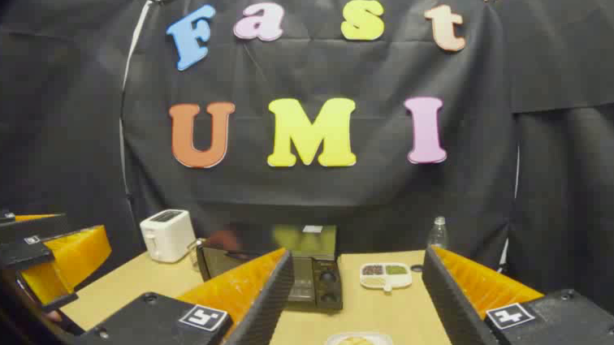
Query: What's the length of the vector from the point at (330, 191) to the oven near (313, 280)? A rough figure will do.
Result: around 0.52 m
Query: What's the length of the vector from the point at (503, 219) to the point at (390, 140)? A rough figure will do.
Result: around 0.67 m
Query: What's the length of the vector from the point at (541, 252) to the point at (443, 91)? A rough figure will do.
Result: around 0.89 m
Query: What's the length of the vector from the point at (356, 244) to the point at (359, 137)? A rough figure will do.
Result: around 0.50 m
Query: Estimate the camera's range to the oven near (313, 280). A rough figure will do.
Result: around 0.55 m
